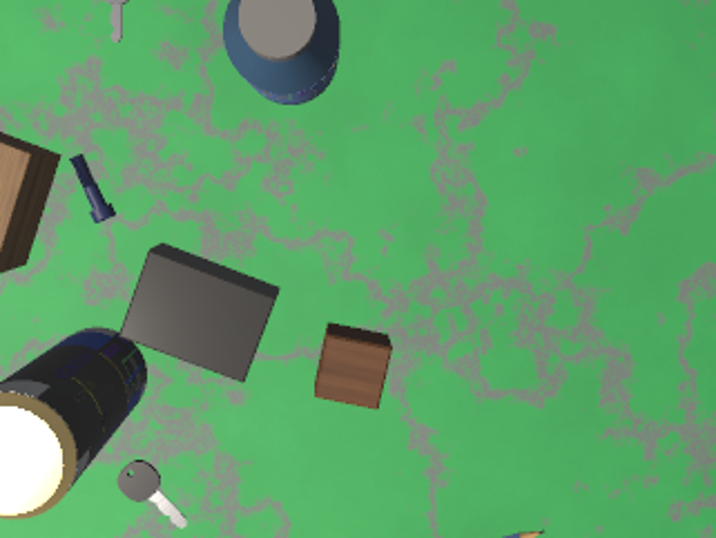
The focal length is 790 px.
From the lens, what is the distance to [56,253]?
427mm

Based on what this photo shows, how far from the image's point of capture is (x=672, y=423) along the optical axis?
453mm

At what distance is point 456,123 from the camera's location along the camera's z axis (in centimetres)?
42.6

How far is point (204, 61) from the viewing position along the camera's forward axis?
1.368 ft

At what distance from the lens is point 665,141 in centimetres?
43.2

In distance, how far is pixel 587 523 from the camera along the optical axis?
18.09 inches

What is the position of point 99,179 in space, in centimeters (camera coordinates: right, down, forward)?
(-13.9, -4.8, 42.3)

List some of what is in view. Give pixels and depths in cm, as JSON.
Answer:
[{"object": "block", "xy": [199, 311], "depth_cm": 39.9}, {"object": "can", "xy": [43, 425], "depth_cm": 30.3}, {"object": "bolt", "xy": [92, 190], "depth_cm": 41.4}, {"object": "cube", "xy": [353, 364], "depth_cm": 40.6}, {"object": "bottle", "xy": [284, 36], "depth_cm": 31.0}, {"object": "key", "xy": [148, 490], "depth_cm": 44.4}]

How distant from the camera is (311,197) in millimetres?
429

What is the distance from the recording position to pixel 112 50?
414 mm

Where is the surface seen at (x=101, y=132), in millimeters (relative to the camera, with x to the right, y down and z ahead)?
(-137, -72, 420)
